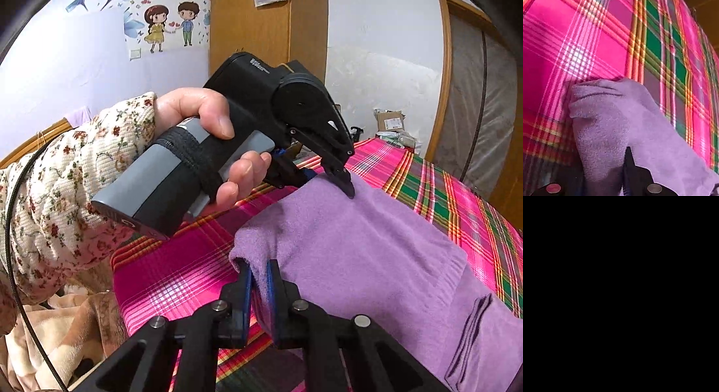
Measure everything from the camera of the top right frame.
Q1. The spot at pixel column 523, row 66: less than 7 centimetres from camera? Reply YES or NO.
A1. NO

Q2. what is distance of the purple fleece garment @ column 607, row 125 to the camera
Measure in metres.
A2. 0.117 metres

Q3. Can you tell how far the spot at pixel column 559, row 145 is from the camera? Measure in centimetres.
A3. 12.4 centimetres

